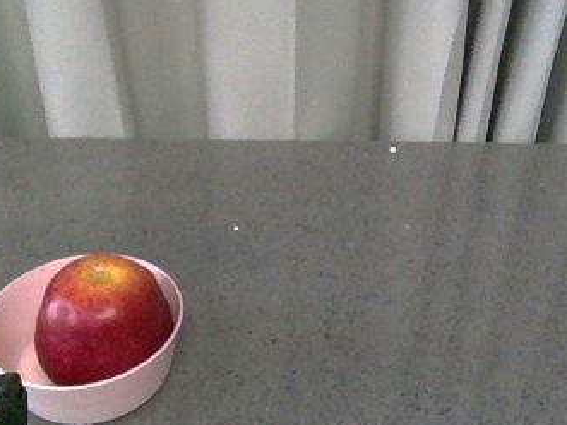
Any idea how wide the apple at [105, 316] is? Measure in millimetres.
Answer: The width across the apple at [105, 316] works out to 77 millimetres.
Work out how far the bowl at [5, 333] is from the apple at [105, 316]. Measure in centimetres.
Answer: Between the bowl at [5, 333] and the apple at [105, 316], the distance is 8.1 centimetres.
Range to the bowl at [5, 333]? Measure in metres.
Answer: Looking through the camera, the bowl at [5, 333] is about 0.416 metres away.
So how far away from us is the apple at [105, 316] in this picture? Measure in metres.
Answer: The apple at [105, 316] lies at roughly 0.378 metres from the camera.
